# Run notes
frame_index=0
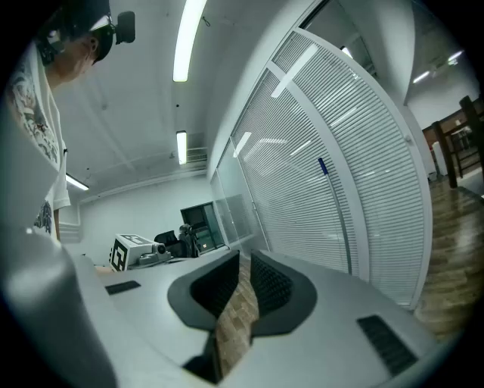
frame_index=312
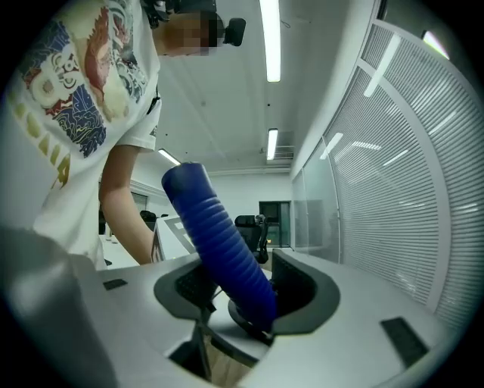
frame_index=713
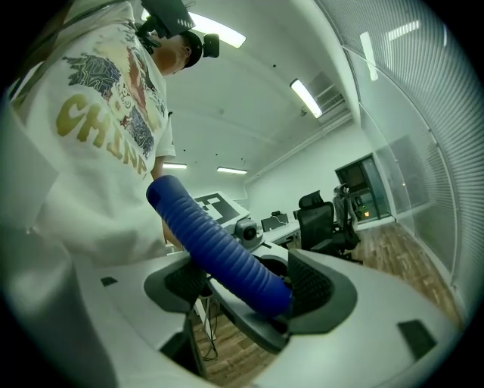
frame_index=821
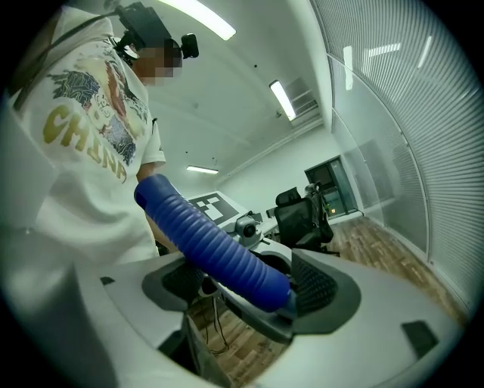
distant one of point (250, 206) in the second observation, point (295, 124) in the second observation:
point (250, 206) in the second observation
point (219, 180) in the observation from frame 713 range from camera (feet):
16.8
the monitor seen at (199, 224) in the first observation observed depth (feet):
13.5
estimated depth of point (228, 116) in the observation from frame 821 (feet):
9.3
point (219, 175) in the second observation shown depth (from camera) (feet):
15.8
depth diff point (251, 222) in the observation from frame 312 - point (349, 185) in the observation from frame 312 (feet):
2.0
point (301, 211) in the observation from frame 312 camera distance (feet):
9.7
